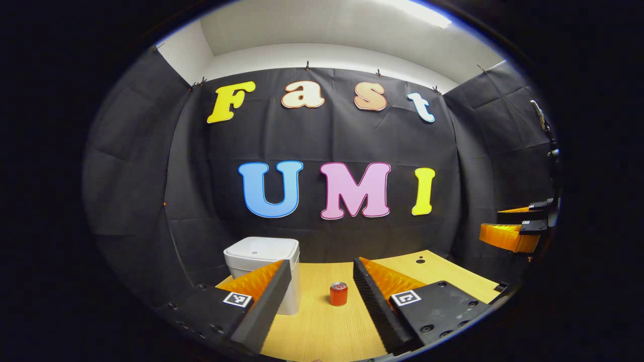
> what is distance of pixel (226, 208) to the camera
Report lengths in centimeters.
The estimated depth of pixel (226, 208) from the camera is 79.7 cm.
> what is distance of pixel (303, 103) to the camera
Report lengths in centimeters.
The estimated depth of pixel (303, 103) from the camera is 78.9 cm.
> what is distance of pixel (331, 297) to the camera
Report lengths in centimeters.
The estimated depth of pixel (331, 297) from the camera is 44.3 cm.
